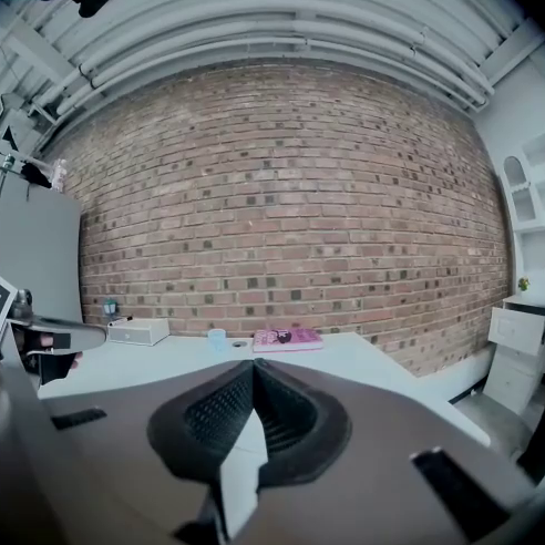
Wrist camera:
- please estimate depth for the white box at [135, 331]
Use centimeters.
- About 58 centimetres.
